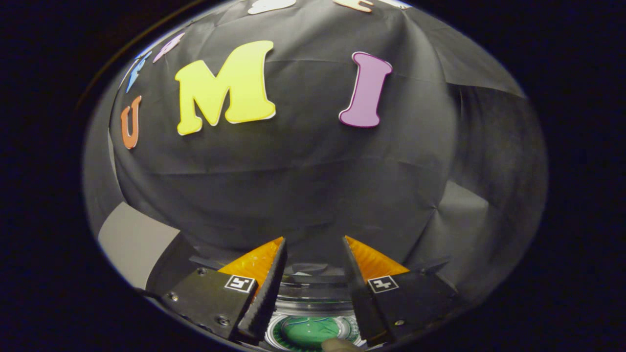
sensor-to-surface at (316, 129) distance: 43.2cm
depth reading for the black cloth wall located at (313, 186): 53.4cm
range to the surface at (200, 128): 37.1cm
